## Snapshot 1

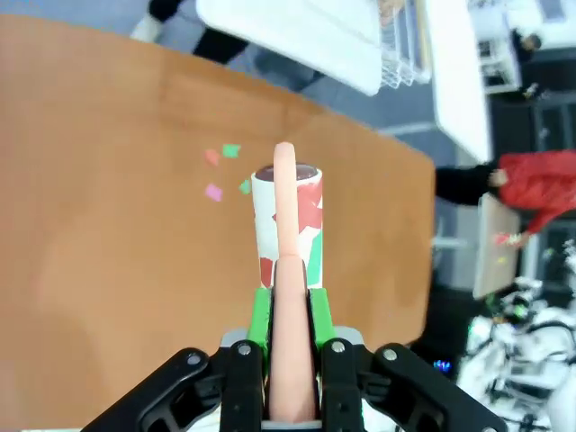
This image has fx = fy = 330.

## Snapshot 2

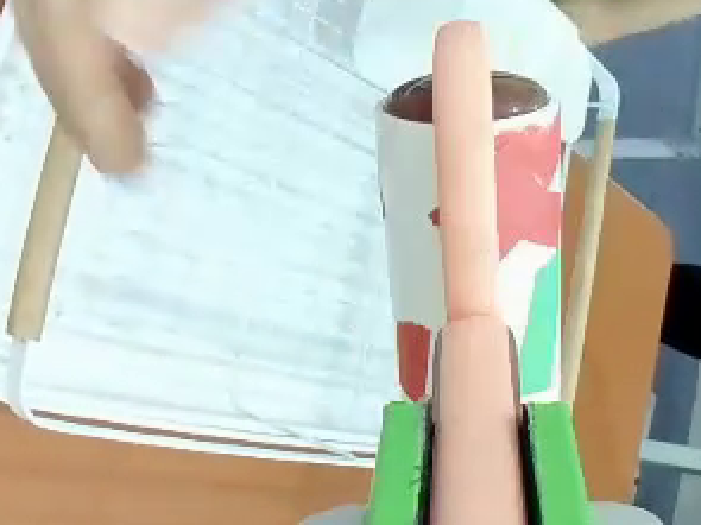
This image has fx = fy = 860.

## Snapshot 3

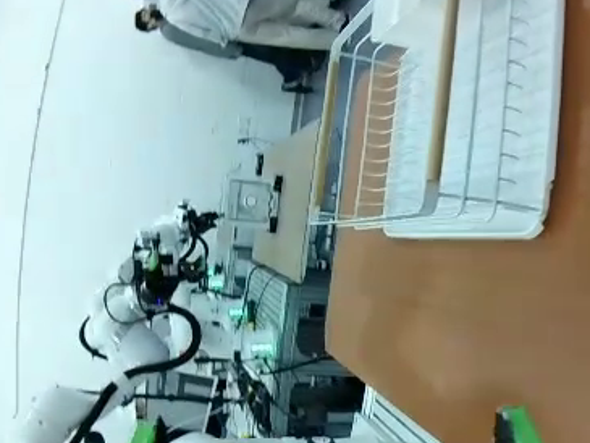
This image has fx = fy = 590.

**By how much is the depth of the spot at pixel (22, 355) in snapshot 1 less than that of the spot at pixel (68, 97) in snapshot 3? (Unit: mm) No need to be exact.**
3377

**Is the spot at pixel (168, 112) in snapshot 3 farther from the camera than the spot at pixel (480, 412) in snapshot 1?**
Yes

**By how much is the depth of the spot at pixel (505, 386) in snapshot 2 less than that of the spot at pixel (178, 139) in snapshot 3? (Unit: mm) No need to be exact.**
3750

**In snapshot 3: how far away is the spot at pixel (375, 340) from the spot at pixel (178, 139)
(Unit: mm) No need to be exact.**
3118

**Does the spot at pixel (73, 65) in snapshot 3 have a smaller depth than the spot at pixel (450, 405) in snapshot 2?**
No

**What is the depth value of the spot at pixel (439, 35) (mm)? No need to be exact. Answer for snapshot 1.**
1026

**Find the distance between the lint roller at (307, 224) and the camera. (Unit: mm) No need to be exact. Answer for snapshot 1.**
178

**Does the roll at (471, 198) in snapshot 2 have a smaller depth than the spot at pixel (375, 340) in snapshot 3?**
Yes

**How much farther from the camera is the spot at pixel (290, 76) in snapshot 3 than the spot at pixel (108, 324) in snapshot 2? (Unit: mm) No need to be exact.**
3549

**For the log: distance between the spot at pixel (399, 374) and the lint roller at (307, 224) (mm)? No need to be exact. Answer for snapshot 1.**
101

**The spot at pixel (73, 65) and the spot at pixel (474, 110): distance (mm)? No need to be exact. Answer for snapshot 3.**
3527

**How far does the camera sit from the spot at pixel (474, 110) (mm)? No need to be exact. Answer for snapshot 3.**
764

